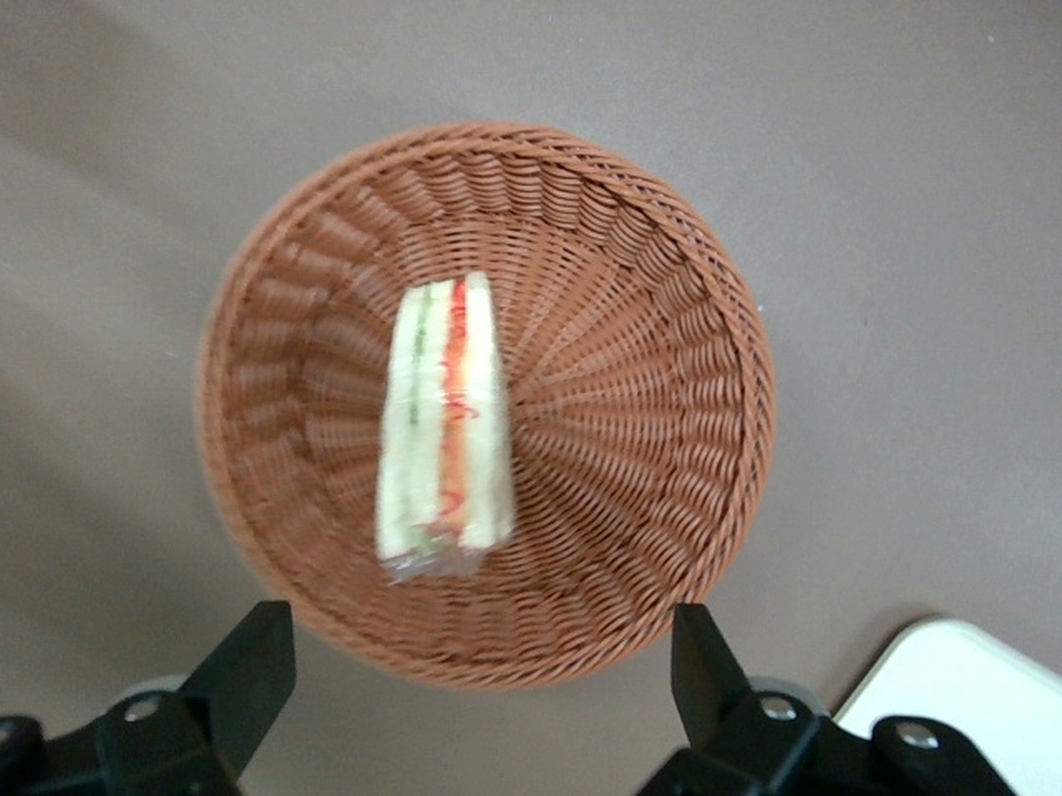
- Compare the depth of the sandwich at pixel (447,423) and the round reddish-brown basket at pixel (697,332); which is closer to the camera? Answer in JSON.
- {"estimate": "sandwich"}
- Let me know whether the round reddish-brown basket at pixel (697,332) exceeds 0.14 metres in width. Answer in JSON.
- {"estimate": true}
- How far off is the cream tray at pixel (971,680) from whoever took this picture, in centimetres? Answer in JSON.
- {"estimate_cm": 40}
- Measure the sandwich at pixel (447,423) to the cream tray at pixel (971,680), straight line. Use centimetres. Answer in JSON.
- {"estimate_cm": 37}
